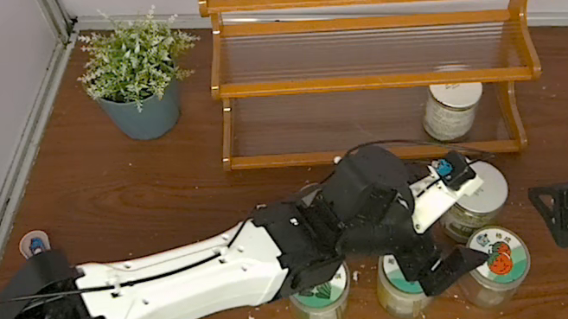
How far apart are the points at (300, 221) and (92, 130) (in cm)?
59.7
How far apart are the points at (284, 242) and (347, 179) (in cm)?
8.3
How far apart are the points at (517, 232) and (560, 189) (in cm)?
24.8
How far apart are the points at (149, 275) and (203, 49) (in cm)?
52.6
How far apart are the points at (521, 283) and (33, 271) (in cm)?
61.7
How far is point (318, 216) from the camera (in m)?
0.631
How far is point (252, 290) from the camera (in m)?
0.553
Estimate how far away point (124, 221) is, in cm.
99.4
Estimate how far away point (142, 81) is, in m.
0.965
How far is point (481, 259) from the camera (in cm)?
71.9
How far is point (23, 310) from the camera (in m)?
0.449
